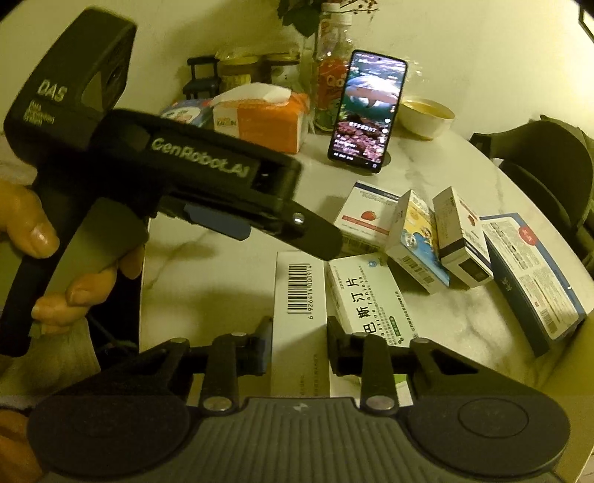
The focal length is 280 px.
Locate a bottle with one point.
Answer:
(330,74)

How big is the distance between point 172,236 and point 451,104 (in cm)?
92.5

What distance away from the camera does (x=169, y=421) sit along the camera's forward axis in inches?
1.87

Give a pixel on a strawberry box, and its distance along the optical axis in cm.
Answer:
(368,216), 26.1 cm

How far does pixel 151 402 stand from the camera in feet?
0.171

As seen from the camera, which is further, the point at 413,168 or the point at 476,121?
the point at 476,121

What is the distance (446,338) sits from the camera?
0.211 meters

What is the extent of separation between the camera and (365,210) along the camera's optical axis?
26.7 centimetres

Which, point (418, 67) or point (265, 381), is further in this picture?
point (418, 67)

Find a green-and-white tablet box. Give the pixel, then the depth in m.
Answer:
[366,297], 0.213 m

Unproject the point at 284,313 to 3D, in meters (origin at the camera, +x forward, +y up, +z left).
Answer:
(0.132, -0.027, 0.008)

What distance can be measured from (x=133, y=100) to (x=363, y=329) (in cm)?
69.0

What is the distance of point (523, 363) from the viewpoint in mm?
188

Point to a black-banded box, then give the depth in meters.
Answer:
(462, 238), 0.213 meters

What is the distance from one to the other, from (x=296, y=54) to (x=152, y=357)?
0.612 m

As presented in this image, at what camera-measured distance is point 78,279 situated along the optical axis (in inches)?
4.00

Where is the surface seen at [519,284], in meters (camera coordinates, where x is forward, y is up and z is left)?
(0.221, -0.028, -0.228)

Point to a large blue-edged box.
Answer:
(531,275)

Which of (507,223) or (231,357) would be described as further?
(507,223)

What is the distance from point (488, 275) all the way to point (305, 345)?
0.674 ft

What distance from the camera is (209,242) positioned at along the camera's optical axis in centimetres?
27.6

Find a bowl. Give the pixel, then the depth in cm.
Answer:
(427, 115), 40.3 cm

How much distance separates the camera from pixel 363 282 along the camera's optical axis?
22.2 centimetres
